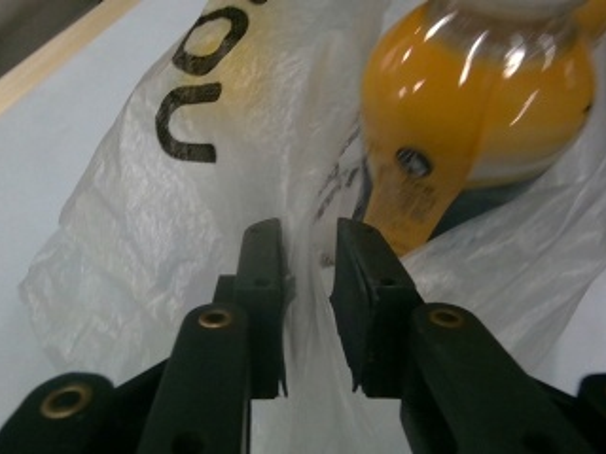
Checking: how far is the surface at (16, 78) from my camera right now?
345 mm
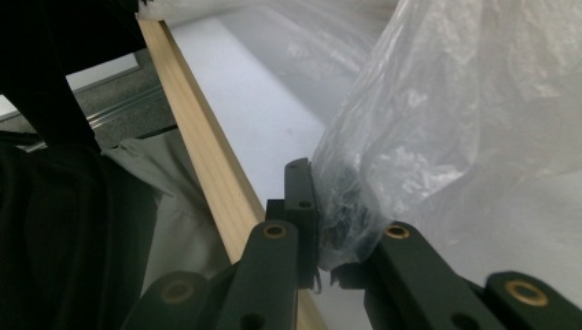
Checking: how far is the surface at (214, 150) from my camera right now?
203 mm
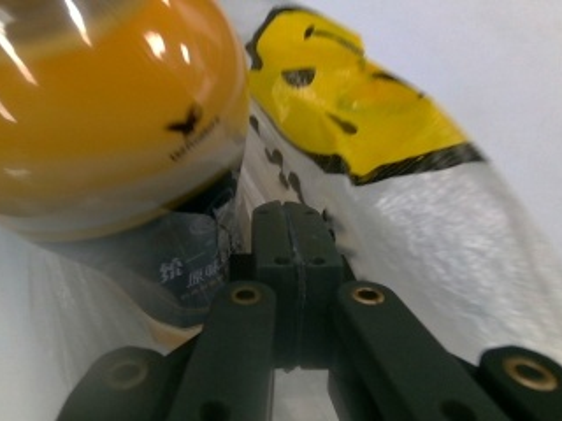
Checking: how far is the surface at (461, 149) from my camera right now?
210 mm
